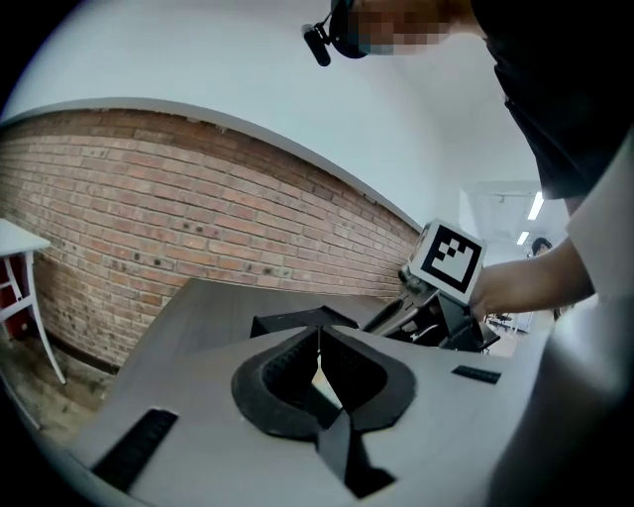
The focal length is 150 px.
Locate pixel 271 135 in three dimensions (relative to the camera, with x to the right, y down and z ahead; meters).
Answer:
(-0.197, -0.493, 0.516)

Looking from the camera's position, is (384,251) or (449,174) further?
(449,174)

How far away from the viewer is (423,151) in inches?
42.80

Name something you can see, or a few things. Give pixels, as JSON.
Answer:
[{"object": "brick wall", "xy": [150, 209]}]

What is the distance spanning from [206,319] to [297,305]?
36.3 centimetres

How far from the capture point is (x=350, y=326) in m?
0.39

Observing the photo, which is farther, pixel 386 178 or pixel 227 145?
pixel 386 178

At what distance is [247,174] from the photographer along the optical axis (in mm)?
597

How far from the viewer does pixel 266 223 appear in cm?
67.6

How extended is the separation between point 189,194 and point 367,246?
1.05 m

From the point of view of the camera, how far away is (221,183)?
1.803 ft

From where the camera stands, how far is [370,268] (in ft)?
3.53

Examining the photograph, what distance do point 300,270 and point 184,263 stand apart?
1.819ft

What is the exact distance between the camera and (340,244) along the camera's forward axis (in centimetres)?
90.4

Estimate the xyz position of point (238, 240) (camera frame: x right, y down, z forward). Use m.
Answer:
(-0.362, -0.057, 0.622)

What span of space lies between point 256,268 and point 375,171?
33.60 inches

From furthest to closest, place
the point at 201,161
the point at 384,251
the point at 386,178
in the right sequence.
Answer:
the point at 384,251, the point at 386,178, the point at 201,161

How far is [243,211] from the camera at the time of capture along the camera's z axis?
616mm
